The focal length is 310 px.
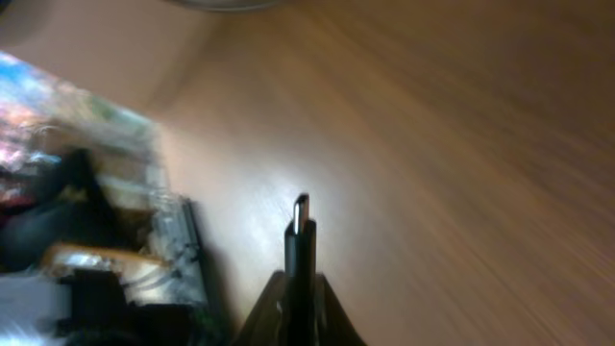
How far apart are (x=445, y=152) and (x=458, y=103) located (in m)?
0.044

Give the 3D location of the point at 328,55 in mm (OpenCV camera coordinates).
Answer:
(29, -145, 386)

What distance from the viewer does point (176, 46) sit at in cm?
67.5

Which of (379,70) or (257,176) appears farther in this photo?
(257,176)

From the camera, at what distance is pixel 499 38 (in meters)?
0.257

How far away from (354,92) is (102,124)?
95.95 inches

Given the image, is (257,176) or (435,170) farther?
(257,176)

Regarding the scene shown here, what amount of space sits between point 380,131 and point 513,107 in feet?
0.360

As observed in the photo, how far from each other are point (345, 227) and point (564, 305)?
16.3 centimetres

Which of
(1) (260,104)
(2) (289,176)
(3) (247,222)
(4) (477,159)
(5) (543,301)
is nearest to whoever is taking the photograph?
(5) (543,301)

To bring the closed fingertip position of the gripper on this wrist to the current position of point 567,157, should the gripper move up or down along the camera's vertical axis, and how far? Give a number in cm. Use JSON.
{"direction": "up", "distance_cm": 4.5}

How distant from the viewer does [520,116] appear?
0.752ft

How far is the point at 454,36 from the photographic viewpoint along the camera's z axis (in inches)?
11.19

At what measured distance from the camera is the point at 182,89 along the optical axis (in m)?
0.640

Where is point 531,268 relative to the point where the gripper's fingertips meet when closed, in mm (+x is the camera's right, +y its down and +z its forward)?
(146, 27, 103)

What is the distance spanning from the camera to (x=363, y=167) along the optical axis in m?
0.303

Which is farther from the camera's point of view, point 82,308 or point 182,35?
point 182,35

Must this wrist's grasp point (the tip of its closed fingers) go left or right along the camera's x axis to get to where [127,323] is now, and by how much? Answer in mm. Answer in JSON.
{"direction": "left", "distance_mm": 149}

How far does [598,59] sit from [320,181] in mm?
236

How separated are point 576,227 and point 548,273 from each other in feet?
0.109

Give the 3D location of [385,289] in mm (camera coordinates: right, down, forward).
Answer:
(66, 95, 253)

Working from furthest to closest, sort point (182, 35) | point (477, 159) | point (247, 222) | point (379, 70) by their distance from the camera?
1. point (182, 35)
2. point (247, 222)
3. point (379, 70)
4. point (477, 159)

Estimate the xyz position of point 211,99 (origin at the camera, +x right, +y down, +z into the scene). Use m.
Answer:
(-0.162, -0.127, 0.543)

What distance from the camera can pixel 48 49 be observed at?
1.948ft

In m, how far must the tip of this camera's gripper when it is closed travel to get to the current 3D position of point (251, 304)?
0.277

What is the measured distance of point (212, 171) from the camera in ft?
1.547

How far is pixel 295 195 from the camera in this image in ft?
1.144
